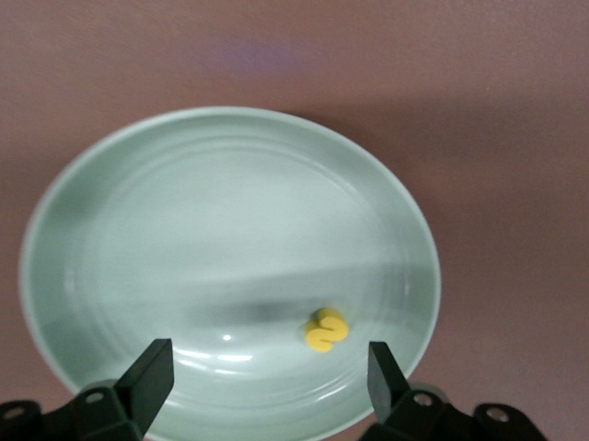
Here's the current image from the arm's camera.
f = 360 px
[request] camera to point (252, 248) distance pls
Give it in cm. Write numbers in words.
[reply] Nineteen centimetres
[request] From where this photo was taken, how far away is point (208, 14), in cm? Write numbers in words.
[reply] Fifteen centimetres
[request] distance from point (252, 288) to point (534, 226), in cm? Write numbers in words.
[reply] Sixteen centimetres
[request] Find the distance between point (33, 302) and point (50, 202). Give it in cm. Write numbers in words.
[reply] Six centimetres
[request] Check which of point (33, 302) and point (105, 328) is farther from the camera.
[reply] Point (105, 328)
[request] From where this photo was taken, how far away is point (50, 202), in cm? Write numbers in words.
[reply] Fourteen centimetres
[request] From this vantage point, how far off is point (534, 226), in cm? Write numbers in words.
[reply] Nineteen centimetres
